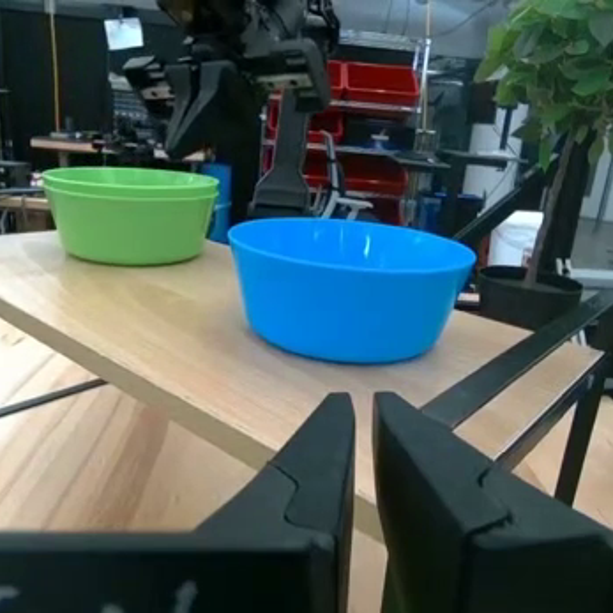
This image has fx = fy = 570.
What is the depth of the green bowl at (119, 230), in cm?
37.0
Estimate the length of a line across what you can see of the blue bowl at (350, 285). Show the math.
Actual span ≈ 9.6 cm
Edge pixels: (241, 283), (454, 299)
Span in the image = √((454 − 241)² + (299 − 283)²) = 214 px
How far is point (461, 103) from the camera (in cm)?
352.5
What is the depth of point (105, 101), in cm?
363.2
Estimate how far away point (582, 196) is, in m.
0.670
